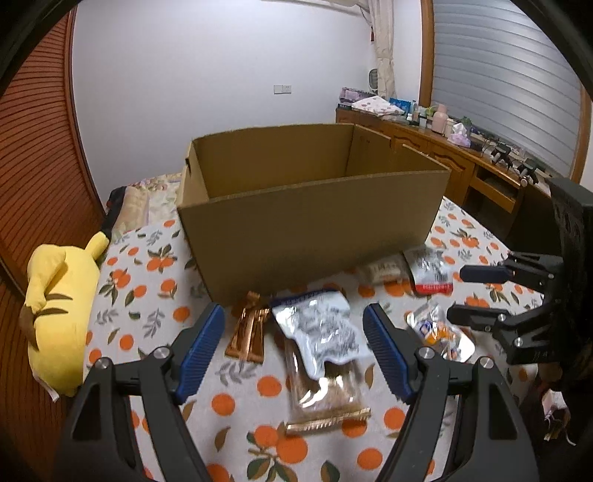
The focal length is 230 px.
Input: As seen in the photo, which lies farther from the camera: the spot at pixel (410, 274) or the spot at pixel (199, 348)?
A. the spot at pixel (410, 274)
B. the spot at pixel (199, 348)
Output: A.
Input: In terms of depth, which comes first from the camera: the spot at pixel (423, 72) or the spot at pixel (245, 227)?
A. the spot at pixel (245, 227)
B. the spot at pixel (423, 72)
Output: A.
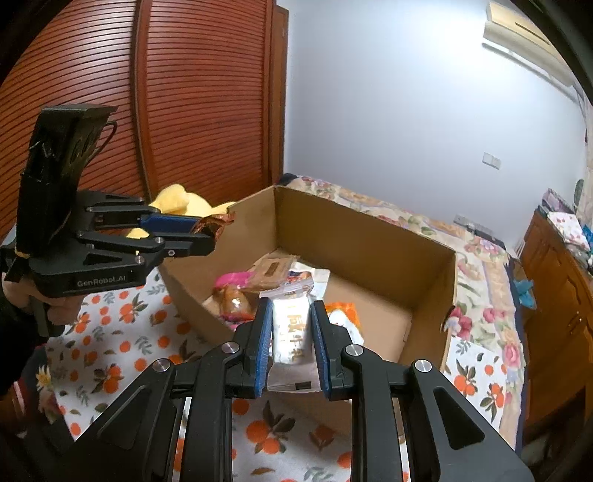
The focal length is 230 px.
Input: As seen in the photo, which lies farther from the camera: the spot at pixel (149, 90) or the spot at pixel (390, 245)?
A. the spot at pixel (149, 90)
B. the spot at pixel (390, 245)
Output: A.
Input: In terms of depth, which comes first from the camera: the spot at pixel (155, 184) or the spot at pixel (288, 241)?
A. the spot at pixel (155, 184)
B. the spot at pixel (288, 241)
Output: B.
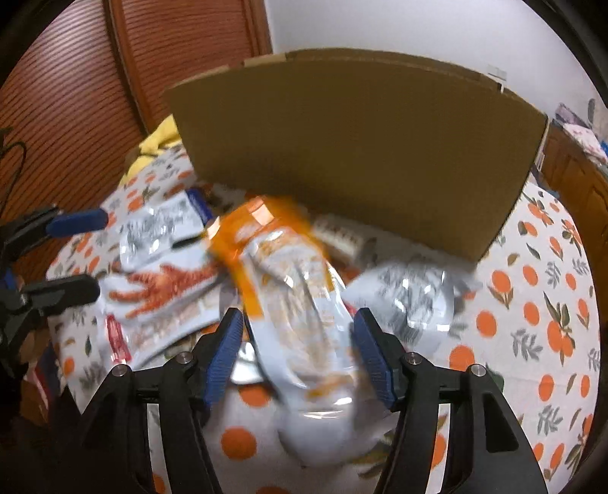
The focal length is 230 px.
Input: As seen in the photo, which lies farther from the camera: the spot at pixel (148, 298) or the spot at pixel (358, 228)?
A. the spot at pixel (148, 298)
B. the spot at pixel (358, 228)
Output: B.
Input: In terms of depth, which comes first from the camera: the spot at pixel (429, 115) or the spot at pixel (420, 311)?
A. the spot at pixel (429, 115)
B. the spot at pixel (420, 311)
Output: A.
